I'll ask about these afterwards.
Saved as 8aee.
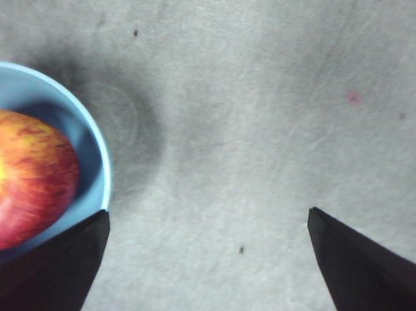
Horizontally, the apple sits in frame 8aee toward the left.
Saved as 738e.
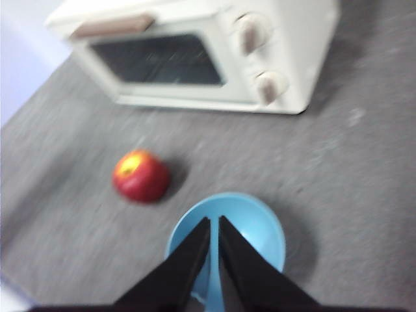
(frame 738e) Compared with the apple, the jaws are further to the right in the image.
